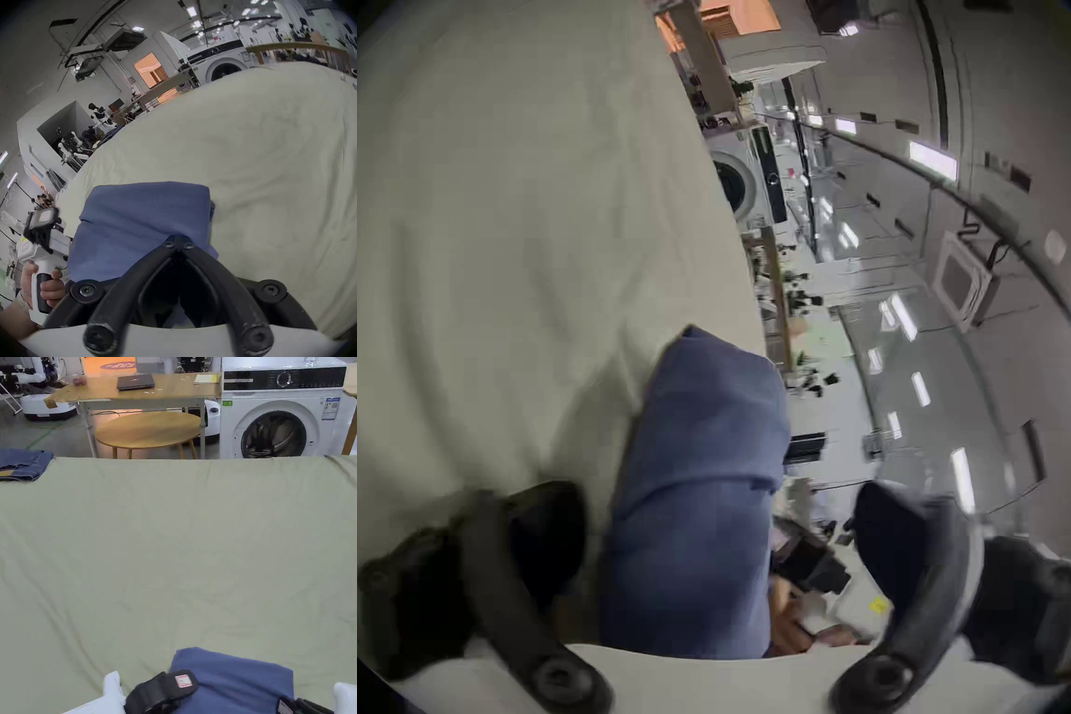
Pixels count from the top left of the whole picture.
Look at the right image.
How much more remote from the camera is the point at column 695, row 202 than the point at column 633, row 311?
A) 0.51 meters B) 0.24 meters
B

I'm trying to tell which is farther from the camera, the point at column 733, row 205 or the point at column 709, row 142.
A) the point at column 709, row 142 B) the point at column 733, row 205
B

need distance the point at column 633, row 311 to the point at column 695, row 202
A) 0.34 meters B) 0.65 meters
A

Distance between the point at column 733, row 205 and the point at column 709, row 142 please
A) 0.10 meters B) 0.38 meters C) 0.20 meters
B

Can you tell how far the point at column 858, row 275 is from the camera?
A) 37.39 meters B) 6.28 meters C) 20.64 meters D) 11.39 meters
B

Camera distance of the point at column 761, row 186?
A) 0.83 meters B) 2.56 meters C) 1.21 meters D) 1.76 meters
C

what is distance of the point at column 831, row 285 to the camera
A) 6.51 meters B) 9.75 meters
A

